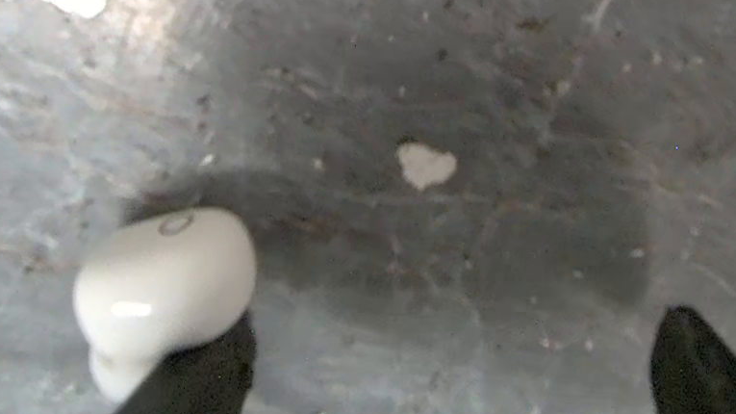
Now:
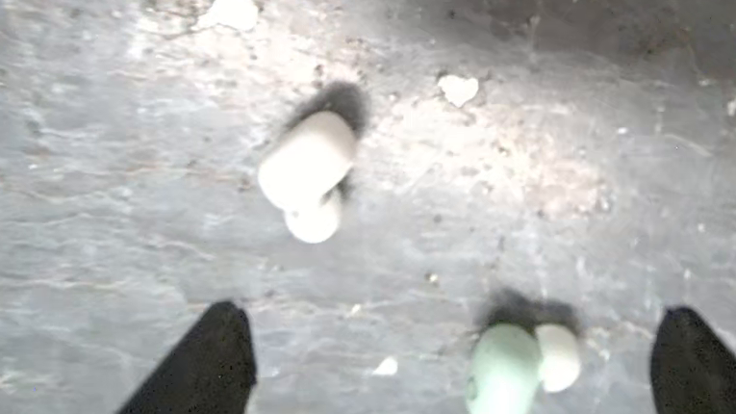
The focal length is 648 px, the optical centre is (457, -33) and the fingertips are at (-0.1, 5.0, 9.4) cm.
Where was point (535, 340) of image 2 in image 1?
out of view
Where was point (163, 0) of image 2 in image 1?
out of view
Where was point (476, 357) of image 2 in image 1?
out of view
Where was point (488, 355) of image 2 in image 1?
out of view
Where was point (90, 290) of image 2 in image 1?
out of view
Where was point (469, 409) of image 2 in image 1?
out of view
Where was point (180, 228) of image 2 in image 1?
out of view
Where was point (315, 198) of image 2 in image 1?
[163, 316]
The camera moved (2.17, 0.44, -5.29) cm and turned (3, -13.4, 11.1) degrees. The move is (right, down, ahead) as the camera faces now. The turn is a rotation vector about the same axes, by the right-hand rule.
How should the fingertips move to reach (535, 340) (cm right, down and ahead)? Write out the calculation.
Same point in image 1: out of view, so can't triangulate
Depth by eye: about 14.8 cm
Right of the camera: about 1.8 cm
Down from the camera: about 8.0 cm
Offset = (right, down, depth) - fingertips = (1.8, 8.0, 14.8) - (-0.1, 5.0, 9.4) = (1.9, 3.0, 5.4) cm
Between the fingers? no
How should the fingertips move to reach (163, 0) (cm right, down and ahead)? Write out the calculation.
Same point in image 1: out of view, so can't triangulate
Depth by eye: about 14.1 cm
Right of the camera = (x - centre x) * depth / focal length = (163 - 457) * 14.1 / 648 = -6.4 cm
Down from the camera = (y - centre y) * depth / focal length = (0 - (-33)) * 14.1 / 648 = 0.7 cm
Offset = (right, down, depth) - fingertips = (-6.4, 0.7, 14.1) - (-0.1, 5.0, 9.4) = (-6.3, -4.3, 4.7) cm
Between the fingers? no
